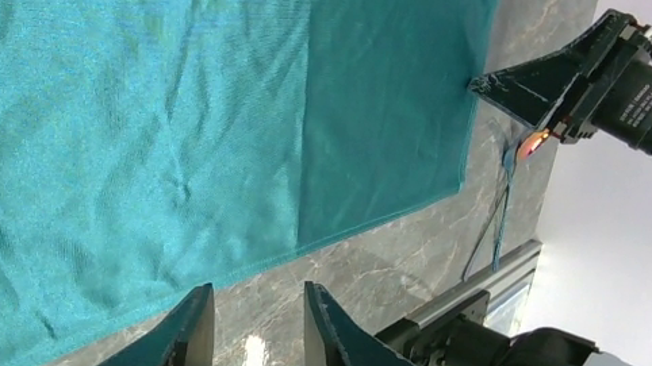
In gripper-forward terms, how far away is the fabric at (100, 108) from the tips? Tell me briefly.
Roughly 10.8 cm ahead of the tips.

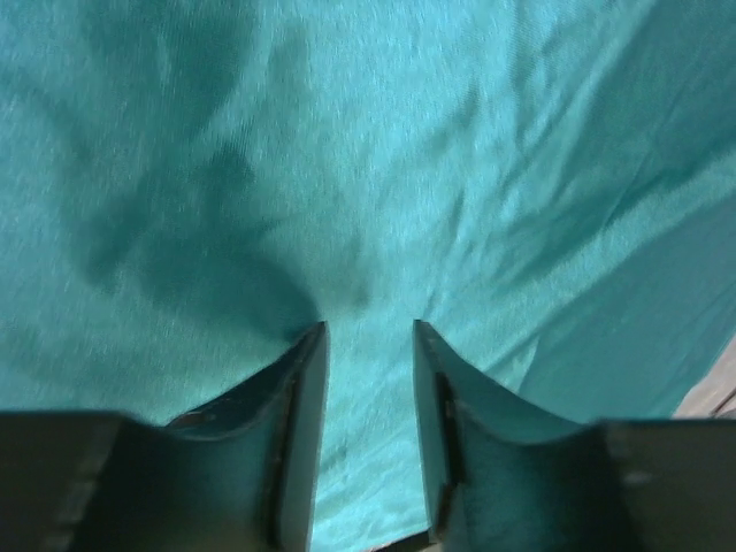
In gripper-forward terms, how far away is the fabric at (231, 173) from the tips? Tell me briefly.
Roughly 1.2 cm ahead of the tips.

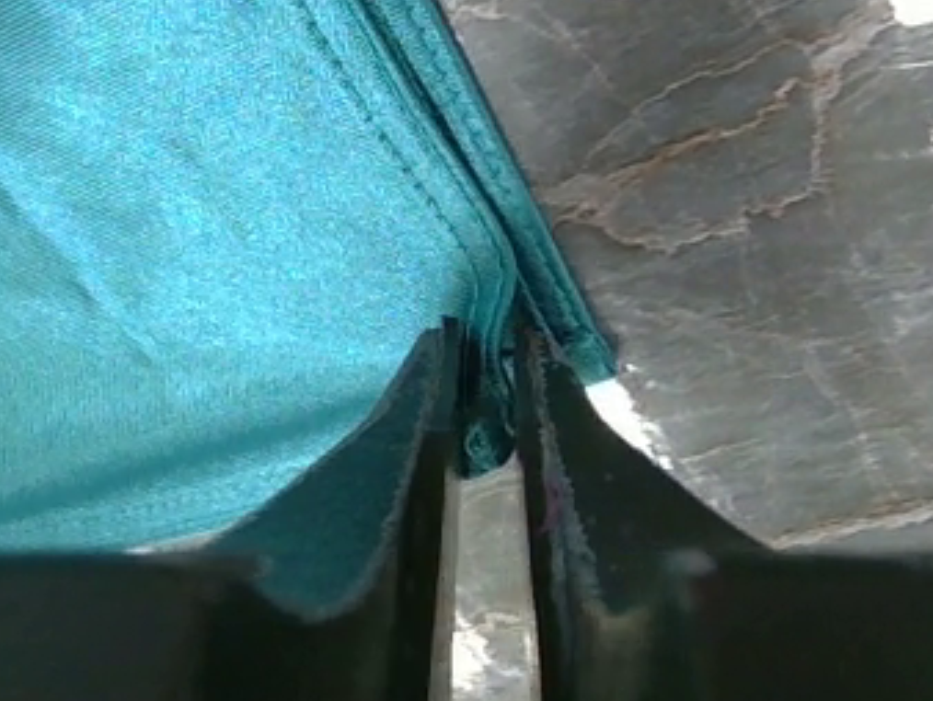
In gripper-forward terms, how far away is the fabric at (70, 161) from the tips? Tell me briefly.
Roughly 2.0 cm ahead of the tips.

